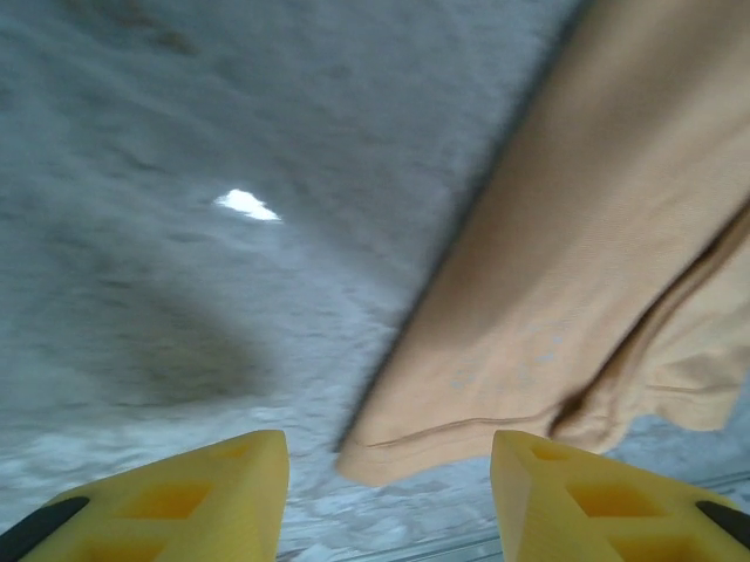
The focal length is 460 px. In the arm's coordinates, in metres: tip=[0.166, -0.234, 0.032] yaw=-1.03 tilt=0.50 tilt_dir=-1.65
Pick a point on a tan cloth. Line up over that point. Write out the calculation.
Tan cloth: at (584, 307)
Going straight down, the gripper lands at: (348, 374)
Offset right in the image ≈ 0.063 m
Offset up in the image ≈ 0.003 m
Image right, in the arm's axes = (cos(yaw), sin(yaw)) = (cos(-1.03), sin(-1.03)) = (0.515, -0.857)
Image up, in the arm's axes = (-sin(yaw), cos(yaw)) = (0.857, 0.515)
Move = offset right × image right + offset up × image up = 0.063 × (0.515, -0.857) + 0.003 × (0.857, 0.515) = (0.035, -0.052) m
Goal = tip + move = (0.166, -0.234) + (0.035, -0.052) = (0.201, -0.286) m
Length of the move = √(0.035² + (-0.052)²) = 0.063 m
Lined up already (within 0.02 m)? 0.063 ≥ 0.02, so no
